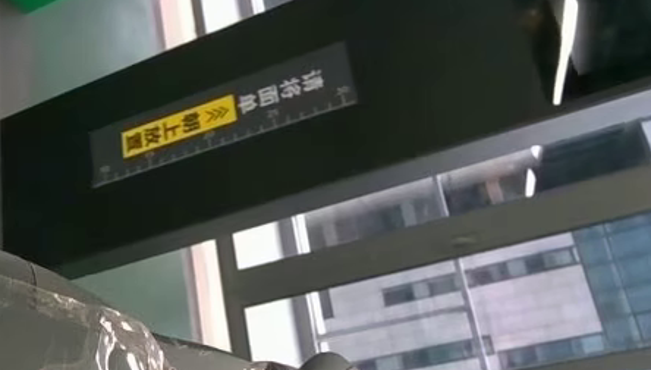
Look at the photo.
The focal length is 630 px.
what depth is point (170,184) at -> 45.2 centimeters
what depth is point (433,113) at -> 42.5 centimeters
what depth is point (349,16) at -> 46.7 centimeters
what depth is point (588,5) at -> 43.0 centimeters
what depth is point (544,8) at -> 43.6 centimeters
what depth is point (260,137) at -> 44.8 centimeters
